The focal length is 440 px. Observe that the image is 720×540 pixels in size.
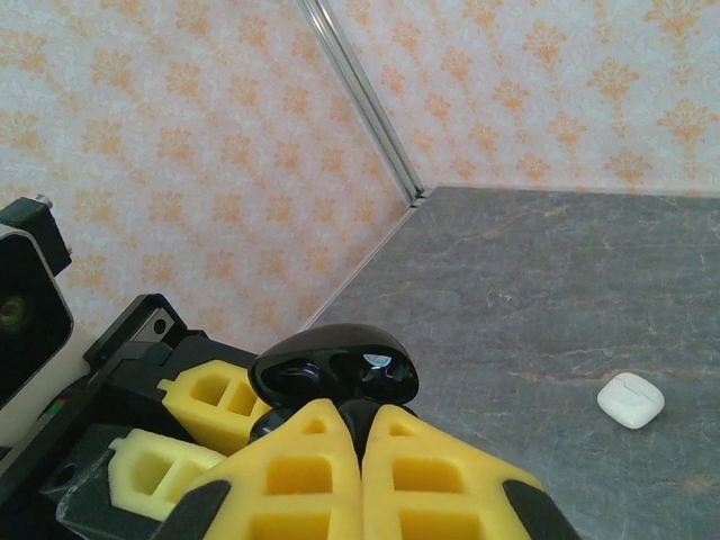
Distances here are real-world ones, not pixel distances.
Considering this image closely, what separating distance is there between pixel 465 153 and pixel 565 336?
1.331 ft

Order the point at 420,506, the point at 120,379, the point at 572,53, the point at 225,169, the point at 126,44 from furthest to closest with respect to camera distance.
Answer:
1. the point at 225,169
2. the point at 126,44
3. the point at 572,53
4. the point at 120,379
5. the point at 420,506

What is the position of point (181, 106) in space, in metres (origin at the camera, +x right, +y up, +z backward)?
(-0.272, 0.238, -0.651)

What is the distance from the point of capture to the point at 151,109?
627 millimetres

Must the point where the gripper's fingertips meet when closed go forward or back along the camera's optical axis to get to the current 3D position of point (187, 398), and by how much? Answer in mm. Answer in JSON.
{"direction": "forward", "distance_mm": 38}

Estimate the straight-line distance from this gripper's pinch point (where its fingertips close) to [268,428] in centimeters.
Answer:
3.0

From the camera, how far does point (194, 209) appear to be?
0.688m

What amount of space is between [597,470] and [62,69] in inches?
29.55

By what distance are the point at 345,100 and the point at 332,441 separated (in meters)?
0.818

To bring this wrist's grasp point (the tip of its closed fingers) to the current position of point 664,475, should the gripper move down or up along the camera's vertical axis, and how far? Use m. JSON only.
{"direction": "down", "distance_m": 0.134}

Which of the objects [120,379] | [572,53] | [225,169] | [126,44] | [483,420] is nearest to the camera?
[120,379]

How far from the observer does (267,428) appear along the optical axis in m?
0.110

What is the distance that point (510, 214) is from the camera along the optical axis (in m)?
0.696

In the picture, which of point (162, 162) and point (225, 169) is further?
point (225, 169)

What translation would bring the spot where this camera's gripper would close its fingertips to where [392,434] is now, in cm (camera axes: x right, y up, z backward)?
(0.5, 0.4, 1.3)

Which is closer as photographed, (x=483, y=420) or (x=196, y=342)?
(x=196, y=342)

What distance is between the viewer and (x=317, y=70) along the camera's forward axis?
30.52 inches

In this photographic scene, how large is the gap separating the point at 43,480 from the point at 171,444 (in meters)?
0.036

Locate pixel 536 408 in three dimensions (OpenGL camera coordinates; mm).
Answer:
(174, -145, -445)

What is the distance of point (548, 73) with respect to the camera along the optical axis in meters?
0.570

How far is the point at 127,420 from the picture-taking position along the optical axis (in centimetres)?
14.1

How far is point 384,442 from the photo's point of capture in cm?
7.5

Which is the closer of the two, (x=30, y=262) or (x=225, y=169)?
(x=30, y=262)

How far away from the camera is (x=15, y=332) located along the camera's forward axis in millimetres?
108

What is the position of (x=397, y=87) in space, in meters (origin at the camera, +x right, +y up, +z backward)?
(0.058, 0.316, -0.774)

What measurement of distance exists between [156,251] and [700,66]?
2.371ft

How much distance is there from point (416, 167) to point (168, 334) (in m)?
0.782
